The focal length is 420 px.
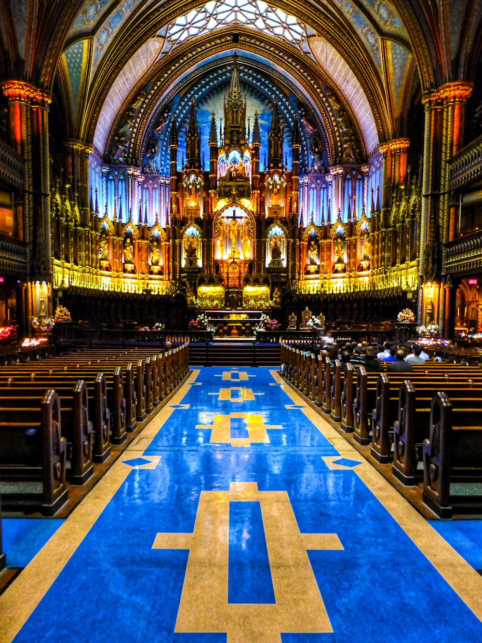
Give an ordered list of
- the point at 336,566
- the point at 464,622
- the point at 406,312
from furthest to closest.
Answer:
1. the point at 406,312
2. the point at 336,566
3. the point at 464,622

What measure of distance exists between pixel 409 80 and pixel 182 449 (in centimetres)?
2561

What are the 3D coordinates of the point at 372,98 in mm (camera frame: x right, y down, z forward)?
(7970, -13541, 25672)

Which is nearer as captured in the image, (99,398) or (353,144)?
(99,398)

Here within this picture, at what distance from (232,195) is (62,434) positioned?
27.6 m

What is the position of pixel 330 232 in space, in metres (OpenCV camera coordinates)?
(6.43, -6.41, 30.42)

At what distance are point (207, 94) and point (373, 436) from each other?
3430 centimetres

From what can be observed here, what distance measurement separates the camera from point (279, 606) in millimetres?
3104

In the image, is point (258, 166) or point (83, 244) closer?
point (83, 244)

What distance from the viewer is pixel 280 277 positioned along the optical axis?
99.8ft

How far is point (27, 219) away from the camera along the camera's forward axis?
761 inches

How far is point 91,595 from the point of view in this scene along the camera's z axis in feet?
10.5

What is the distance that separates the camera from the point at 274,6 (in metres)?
26.8

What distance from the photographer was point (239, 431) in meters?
7.83

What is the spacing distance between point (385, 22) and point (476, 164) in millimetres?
10648

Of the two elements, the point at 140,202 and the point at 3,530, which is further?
the point at 140,202

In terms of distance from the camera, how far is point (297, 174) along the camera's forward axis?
31.6 meters

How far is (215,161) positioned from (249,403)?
85.3ft

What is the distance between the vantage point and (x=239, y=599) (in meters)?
3.17

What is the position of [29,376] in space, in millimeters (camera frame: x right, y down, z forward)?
(-3397, 883, 6801)

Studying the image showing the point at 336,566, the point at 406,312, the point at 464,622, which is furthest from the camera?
the point at 406,312

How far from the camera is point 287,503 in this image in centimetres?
481

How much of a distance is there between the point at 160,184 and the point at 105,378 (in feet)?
94.5
